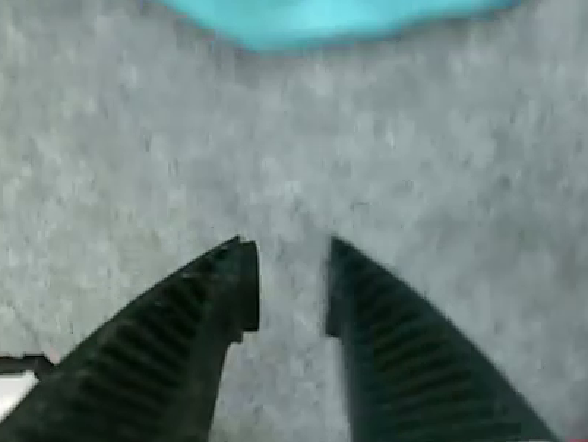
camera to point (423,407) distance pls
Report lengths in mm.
About 92 mm.
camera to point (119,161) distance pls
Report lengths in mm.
About 221 mm.
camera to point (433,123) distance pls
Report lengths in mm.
About 215 mm.
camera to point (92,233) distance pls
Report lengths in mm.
About 232 mm.
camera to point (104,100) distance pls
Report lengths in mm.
About 211 mm.
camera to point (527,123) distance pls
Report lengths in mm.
About 216 mm.
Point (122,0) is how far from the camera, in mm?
About 198 mm.
